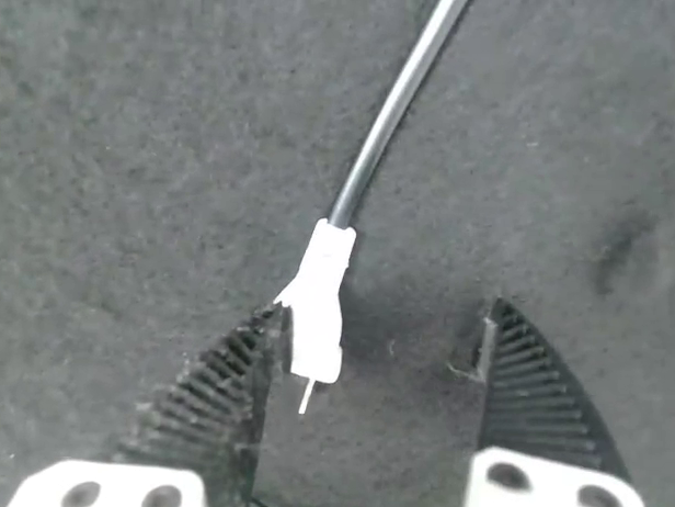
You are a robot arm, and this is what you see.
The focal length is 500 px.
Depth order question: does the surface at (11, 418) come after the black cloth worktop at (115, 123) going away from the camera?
yes
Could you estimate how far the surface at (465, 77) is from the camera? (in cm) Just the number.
9.4
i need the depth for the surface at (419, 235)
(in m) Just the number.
0.110
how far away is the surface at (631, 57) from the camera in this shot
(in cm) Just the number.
9.3
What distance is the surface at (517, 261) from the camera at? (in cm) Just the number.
11.3
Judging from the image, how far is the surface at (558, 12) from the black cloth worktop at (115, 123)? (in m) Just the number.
0.086
